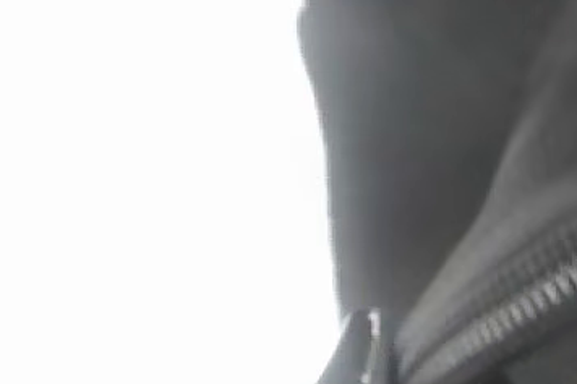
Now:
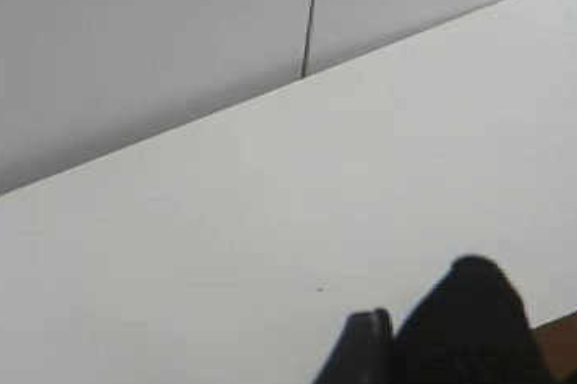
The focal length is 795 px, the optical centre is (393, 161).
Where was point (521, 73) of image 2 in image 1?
out of view
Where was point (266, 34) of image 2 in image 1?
out of view
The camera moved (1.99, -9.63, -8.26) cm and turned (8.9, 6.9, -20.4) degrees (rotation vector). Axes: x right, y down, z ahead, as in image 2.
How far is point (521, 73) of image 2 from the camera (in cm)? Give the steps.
Same point in image 1: out of view, so can't triangulate
Depth by eye ~ 66.4 cm
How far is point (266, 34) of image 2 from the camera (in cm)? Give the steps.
Same point in image 1: out of view, so can't triangulate
Depth by eye ~ 58.0 cm
